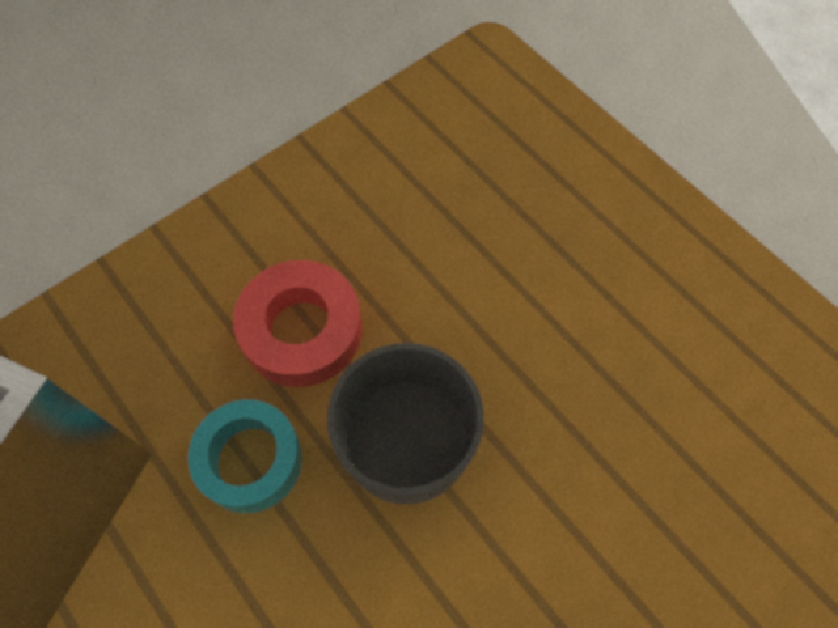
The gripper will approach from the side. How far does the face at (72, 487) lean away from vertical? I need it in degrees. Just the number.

0

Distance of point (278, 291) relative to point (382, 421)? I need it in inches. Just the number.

3

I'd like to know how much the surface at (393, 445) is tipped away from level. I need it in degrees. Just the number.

0

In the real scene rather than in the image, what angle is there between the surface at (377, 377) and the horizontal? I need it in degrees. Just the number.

85

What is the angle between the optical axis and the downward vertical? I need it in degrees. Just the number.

25

